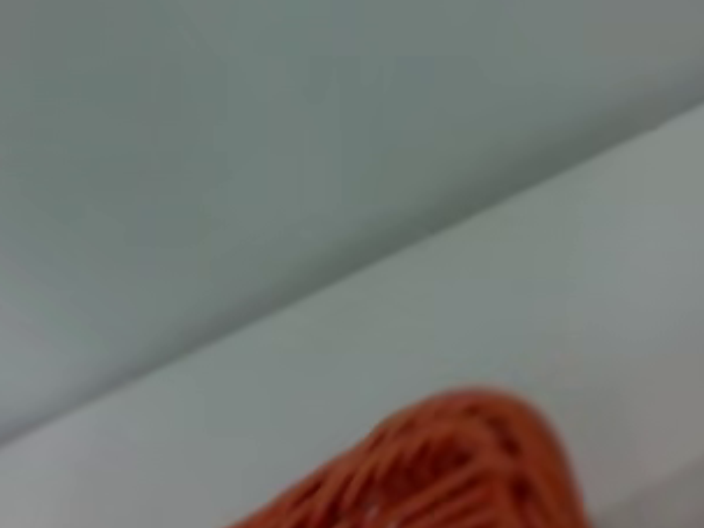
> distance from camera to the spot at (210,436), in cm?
About 54.2 centimeters.
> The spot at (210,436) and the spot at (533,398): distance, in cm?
About 16.1 centimeters.
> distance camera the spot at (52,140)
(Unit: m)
About 0.530 meters.
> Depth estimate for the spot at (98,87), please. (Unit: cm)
About 50.7 centimeters.
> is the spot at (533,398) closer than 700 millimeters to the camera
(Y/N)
Y.
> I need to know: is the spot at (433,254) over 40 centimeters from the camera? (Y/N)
Y.
